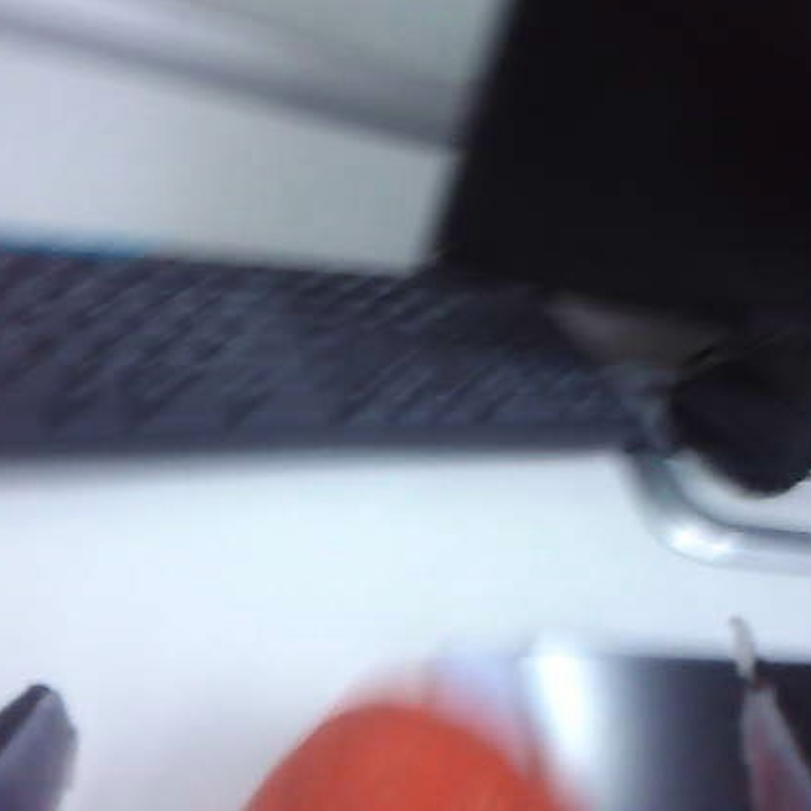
Question: I need to know whether the orange at (400, 771) is less than 6.8 inches from the hand's fingertips. True or false?
Answer: True.

